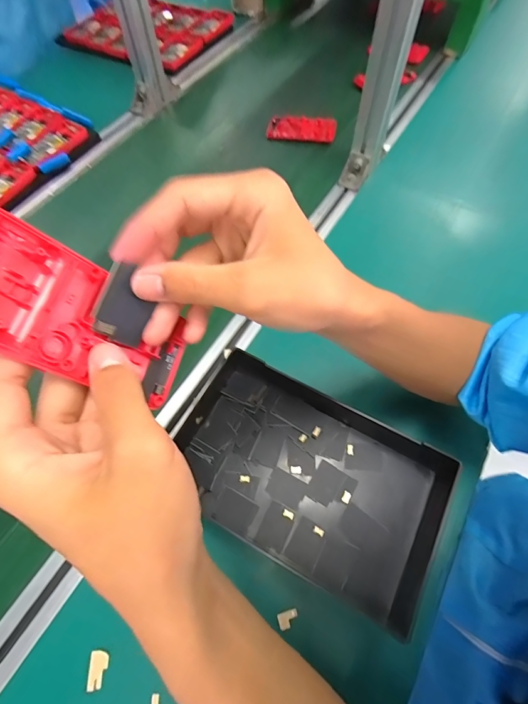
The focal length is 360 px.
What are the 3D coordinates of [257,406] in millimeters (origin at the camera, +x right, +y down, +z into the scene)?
(-7, 60, 405)

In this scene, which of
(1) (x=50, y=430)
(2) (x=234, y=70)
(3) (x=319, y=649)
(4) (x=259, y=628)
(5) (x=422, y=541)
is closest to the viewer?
(1) (x=50, y=430)

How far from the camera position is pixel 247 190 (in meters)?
0.188

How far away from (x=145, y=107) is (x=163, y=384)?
0.725 m

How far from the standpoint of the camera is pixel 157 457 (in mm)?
158

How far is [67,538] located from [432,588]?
1.139 ft

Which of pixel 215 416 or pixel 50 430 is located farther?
pixel 215 416

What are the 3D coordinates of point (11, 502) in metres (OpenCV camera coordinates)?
(-0.103, 0.061, 0.148)

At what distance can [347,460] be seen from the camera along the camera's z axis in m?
0.390

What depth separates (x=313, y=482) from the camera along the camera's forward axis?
38.0 cm

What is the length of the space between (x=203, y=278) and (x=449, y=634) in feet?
1.377

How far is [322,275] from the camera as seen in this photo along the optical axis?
0.205 metres

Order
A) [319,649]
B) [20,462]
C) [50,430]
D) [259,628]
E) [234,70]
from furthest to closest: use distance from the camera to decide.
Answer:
[234,70] → [319,649] → [259,628] → [50,430] → [20,462]

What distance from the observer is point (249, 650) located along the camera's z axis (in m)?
0.192

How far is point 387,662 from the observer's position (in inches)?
12.50

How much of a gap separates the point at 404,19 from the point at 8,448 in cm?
59.4

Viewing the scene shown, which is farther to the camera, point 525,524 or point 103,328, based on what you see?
point 525,524

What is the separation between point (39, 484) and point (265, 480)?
0.260 metres

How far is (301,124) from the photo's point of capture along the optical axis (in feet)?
2.221

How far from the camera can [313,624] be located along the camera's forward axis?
1.097 feet

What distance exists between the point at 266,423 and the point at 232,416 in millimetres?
38

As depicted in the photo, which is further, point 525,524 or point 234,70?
point 234,70

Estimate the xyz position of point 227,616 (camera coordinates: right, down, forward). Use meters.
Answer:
(-0.019, 0.138, 0.189)
